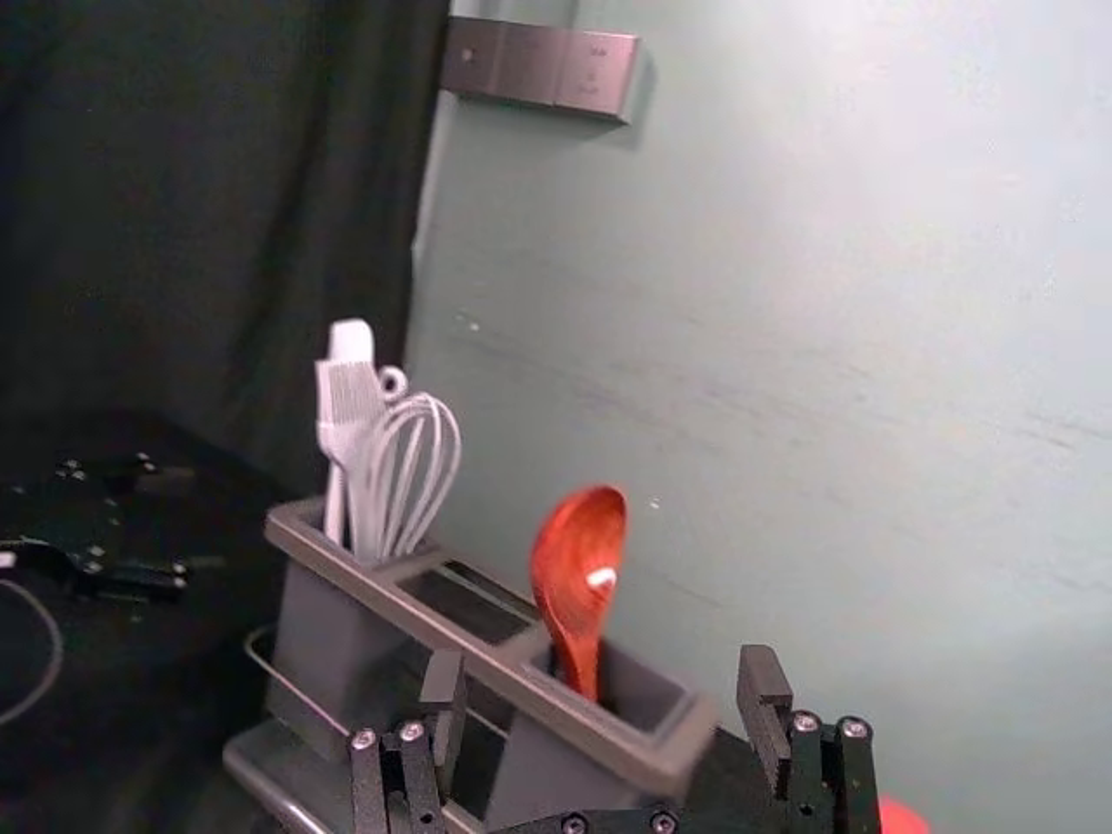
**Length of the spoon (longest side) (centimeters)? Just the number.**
8.1

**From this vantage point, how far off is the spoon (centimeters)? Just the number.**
29.9

